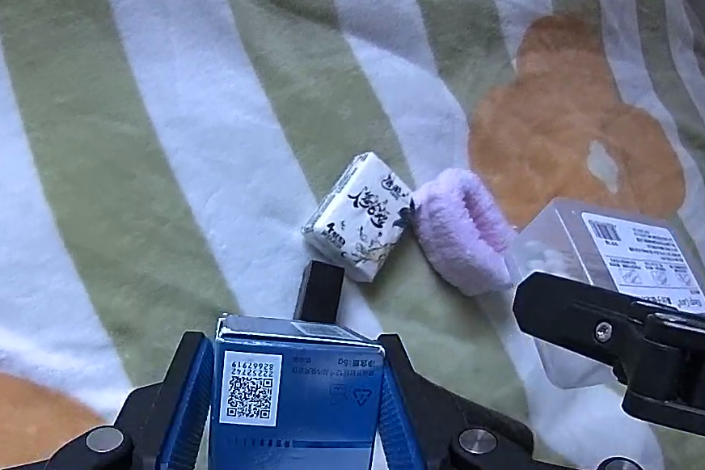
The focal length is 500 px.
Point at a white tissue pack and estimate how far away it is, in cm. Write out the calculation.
Position in the image: (361, 226)
Endpoints: (331, 264), (395, 173)
Apparent size = sqrt((395 - 331)**2 + (264 - 173)**2) = 111 px
Physical size ~ 6.8 cm
Distance from the camera = focal length * physical size / apparent size = 500 * 6.8 / 111 = 30.6 cm
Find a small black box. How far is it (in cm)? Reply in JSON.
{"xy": [321, 291], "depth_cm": 27.0}
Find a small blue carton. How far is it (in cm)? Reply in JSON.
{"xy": [293, 415], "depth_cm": 10.5}
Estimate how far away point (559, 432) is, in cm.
29.9
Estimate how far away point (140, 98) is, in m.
0.270
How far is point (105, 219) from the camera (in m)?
0.256
